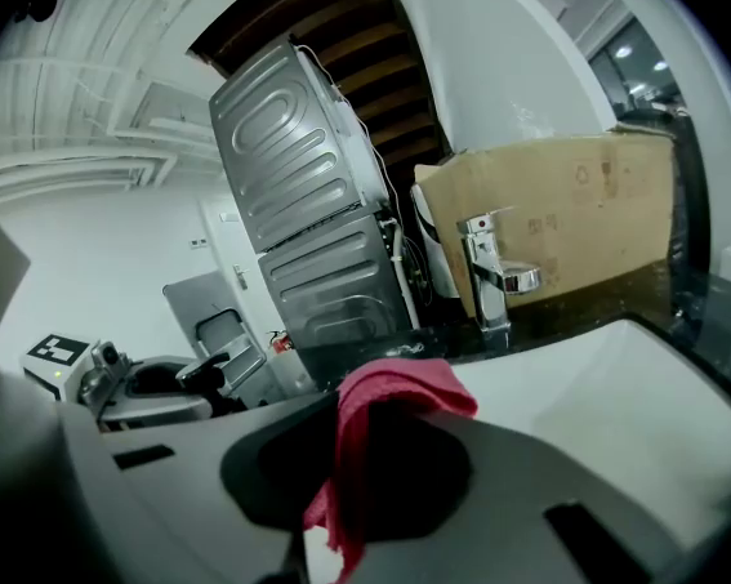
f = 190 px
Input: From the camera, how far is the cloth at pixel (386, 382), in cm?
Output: 8.7cm
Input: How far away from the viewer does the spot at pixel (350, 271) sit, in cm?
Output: 63.3cm
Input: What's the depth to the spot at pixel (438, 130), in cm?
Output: 160.1cm
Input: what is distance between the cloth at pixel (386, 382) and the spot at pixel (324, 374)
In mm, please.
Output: 275mm
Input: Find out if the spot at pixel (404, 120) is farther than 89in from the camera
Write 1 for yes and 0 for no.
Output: 0
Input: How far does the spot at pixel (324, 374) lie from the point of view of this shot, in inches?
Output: 12.9in
